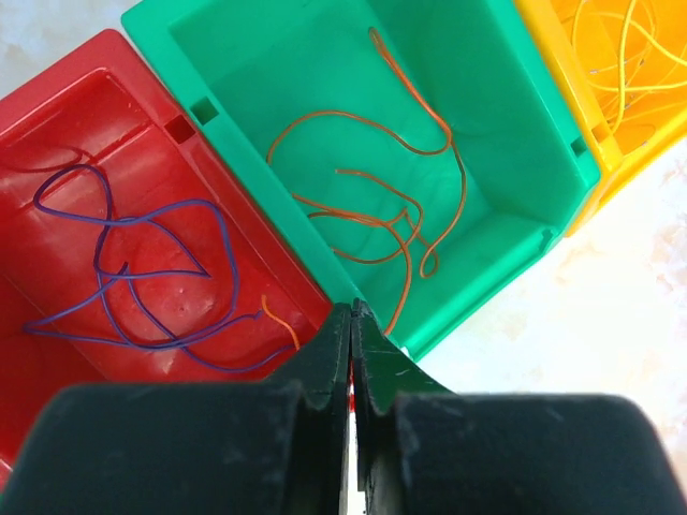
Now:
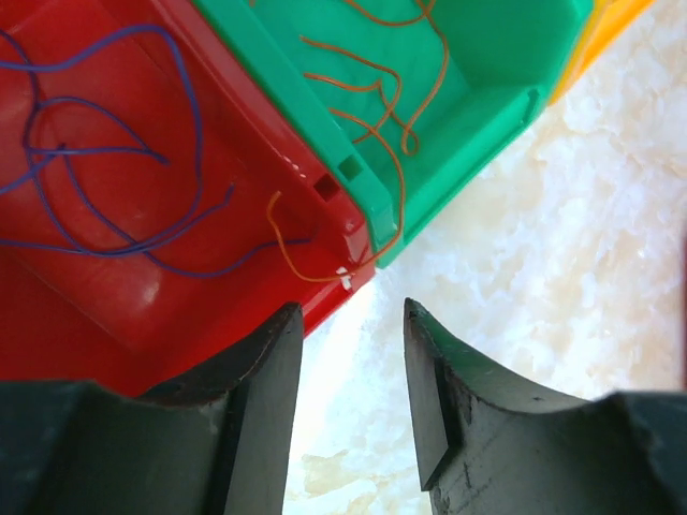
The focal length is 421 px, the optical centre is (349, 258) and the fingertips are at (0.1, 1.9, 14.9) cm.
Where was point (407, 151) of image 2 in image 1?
[422, 273]
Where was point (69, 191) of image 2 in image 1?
[125, 293]
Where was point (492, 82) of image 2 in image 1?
[511, 210]
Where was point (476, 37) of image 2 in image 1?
[498, 176]
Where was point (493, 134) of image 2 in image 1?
[507, 265]
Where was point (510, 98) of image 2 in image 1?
[525, 234]
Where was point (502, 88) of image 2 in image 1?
[520, 219]
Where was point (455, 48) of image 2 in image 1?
[478, 179]
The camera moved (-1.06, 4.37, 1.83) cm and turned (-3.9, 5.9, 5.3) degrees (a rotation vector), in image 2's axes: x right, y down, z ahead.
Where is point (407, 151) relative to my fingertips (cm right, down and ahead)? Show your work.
In image 1: (422, 273)
Lens distortion: small
Without the rotation = (422, 273) rotated by (3.9, -5.9, -5.3) degrees = (378, 240)
Disparity in y = 240 − 151 = 89 px
Pixels from centre = 240 − 258 = -18 px
Depth = (focal length × move down − pixels from centre × move ahead) / disparity = (421 × 4.37 − (-18) × 1.83) / 89 = (1839.77 − (-32.94)) / 89 = 1872.71 / 89 = 21.0 cm
Right of the camera = (x − centre x) × depth / focal length = (407 − 349) × 21.0 / 421 = 2.9 cm
Down from the camera = (y − centre y) × depth / focal length = (151 − 258) × 21.0 / 421 = -5.3 cm
From the fingertips = (right, down, depth) − fingertips = (2.9, -5.3, 21.0) − (0.1, 1.9, 14.9) = (2.8, -7.2, 6.1) cm
Would closing now pinch that exact spot? no
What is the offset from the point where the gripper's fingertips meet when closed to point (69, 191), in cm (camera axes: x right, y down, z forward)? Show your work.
In image 1: (125, 293)
Lens distortion: small
Without the rotation = (125, 293) rotated by (3.9, -5.9, -5.3) degrees = (71, 289)
Disparity in y = 289 − 191 = 98 px
Pixels from centre = 289 − 258 = 31 px
Depth = (focal length × move down − pixels from centre × move ahead) / disparity = (421 × 4.37 − 31 × 1.83) / 98 = (1839.77 − 56.73) / 98 = 1783.04 / 98 = 18.2 cm
Right of the camera ≈ -12.3 cm
Down from the camera ≈ -2.9 cm
From the fingertips = (right, down, depth) − fingertips = (-12.3, -2.9, 18.2) − (0.1, 1.9, 14.9) = (-12.4, -4.8, 3.3) cm
Would closing now pinch that exact spot? no
